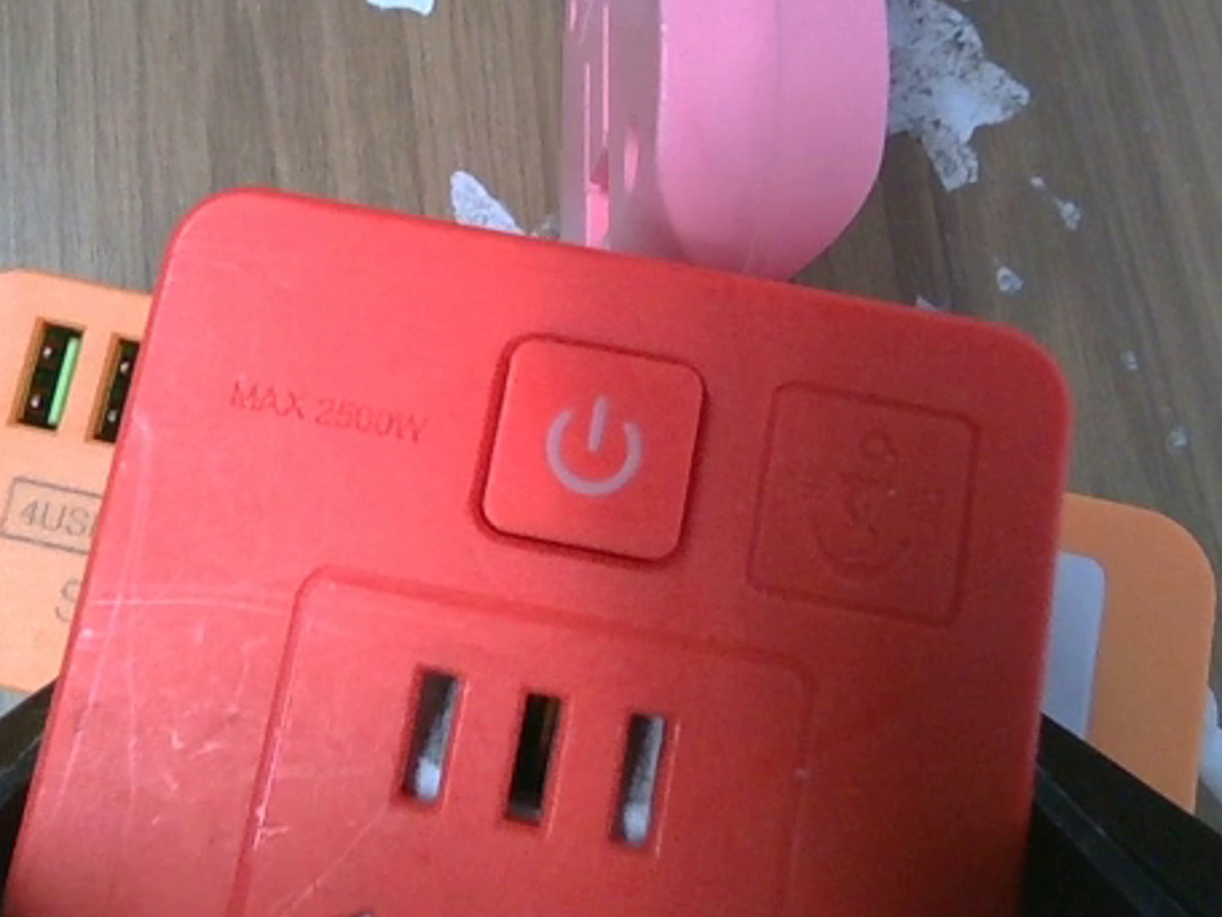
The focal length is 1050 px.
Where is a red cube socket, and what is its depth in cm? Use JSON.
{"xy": [564, 612], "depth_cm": 6.2}
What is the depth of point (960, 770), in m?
0.060
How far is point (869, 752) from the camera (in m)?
0.060
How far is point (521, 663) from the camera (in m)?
0.061
